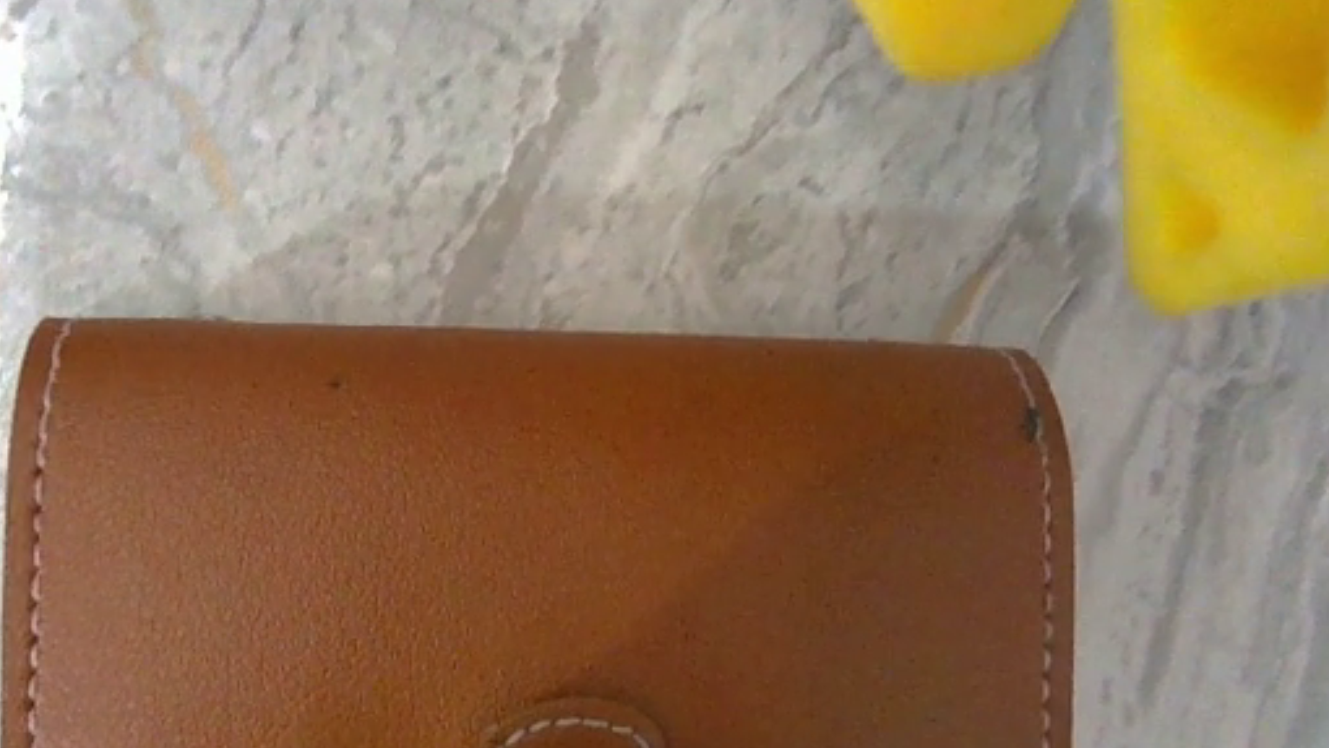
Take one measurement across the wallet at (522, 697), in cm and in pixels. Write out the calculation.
Physical size ≈ 10.3 cm
Edges: (3, 680), (1068, 715)
Size in the image = √((1068 − 3)² + (715 − 680)²) = 1066 px
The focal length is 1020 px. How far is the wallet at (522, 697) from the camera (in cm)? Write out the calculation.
Depth = focal length × physical size ÷ size in the image = 1020 × 10.3 ÷ 1066 = 9.9 cm
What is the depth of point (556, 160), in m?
0.124
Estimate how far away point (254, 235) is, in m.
0.119
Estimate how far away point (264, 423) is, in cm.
9.5
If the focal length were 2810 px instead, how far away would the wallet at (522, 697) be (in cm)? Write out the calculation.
Depth = focal length × physical size ÷ size in the image = 2810 × 10.3 ÷ 1066 = 27.2 cm
